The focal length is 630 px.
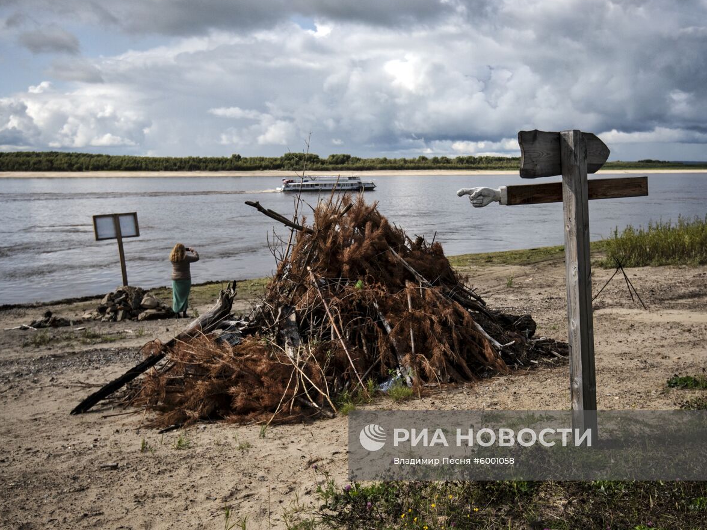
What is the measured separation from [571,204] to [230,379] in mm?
3815

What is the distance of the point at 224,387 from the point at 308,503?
243cm

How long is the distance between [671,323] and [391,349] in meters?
4.45

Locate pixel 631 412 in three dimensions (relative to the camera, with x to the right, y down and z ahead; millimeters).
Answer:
(2249, 1193, 5105)

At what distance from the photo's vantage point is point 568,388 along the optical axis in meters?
5.87

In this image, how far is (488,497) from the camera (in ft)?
12.7

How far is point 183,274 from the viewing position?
12091mm

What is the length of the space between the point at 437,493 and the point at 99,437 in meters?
3.68

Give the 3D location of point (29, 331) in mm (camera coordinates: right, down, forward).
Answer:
(-6096, 1255, 11759)

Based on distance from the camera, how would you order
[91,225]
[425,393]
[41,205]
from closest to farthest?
[425,393], [91,225], [41,205]

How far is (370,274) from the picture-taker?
710cm

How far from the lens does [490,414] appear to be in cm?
525

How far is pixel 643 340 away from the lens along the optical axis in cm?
781

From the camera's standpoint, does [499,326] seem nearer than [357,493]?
No

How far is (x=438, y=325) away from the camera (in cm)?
644

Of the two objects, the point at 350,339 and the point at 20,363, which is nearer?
the point at 350,339

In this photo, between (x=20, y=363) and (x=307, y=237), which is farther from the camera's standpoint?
(x=20, y=363)

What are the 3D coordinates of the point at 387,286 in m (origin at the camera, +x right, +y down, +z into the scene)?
(0.38, 0.24, 7.09)

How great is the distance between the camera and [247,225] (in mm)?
41592

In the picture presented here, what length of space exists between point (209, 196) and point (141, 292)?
224 feet

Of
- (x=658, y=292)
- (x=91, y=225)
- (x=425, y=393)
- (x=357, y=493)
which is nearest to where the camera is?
(x=357, y=493)

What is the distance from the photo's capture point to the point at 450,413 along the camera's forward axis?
5367 mm

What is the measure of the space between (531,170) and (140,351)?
636cm
